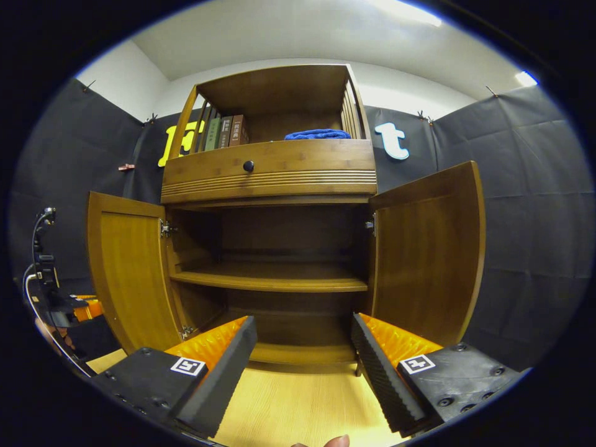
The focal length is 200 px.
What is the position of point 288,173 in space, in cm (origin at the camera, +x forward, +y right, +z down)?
(43.4, -2.2, -12.8)

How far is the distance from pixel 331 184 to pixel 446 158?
3.362 feet

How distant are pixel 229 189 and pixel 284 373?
66.0 cm

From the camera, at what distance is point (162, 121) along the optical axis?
90.9cm

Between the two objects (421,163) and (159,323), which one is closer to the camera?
(159,323)

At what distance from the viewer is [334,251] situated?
82.6cm

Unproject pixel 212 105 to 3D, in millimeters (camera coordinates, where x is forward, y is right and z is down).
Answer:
(683, -385, -601)

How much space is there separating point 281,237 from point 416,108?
1.371 meters

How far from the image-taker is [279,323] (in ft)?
2.384

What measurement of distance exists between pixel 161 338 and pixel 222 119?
93.1 cm

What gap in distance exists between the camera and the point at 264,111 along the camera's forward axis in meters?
0.801

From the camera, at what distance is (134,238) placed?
354 mm

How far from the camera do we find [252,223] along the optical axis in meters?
0.848

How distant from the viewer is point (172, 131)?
0.897m

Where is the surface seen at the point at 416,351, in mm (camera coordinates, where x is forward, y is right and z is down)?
(70, 63, 77)

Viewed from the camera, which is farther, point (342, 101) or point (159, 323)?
point (342, 101)

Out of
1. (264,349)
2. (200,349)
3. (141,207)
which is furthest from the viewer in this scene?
(264,349)

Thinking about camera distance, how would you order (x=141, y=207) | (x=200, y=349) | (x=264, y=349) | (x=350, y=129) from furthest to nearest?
(x=350, y=129) > (x=264, y=349) > (x=141, y=207) > (x=200, y=349)

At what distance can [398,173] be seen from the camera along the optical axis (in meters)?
0.978

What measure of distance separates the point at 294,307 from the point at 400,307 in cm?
62.1

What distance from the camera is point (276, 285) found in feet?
1.543

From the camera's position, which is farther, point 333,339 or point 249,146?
point 333,339

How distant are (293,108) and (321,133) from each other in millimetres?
431
